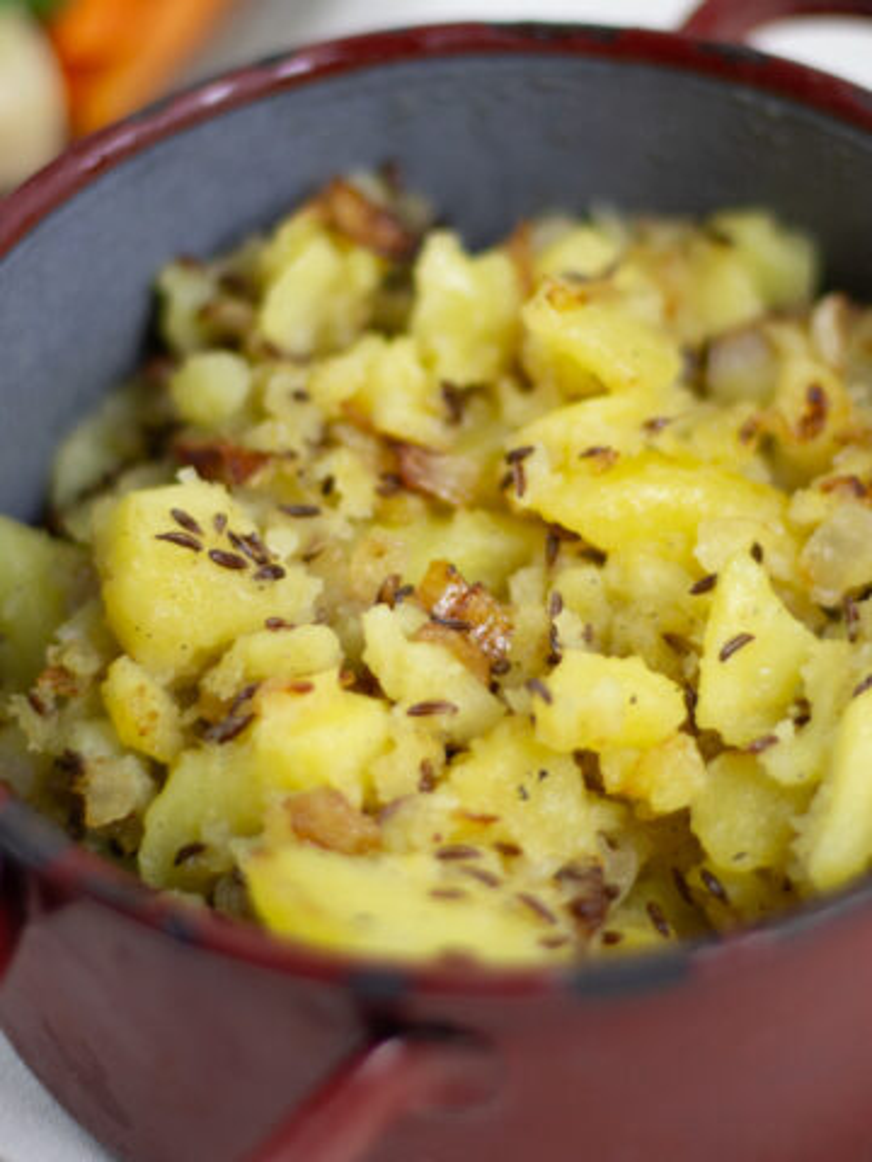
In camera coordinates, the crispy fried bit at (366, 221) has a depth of 0.353 m.
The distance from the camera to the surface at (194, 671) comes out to 0.299 m.
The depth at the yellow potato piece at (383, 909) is 0.253 m.
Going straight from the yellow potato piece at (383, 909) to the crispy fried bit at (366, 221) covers 0.130 m.
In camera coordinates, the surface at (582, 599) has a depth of 0.300 m.
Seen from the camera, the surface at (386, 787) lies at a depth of 0.279 m.
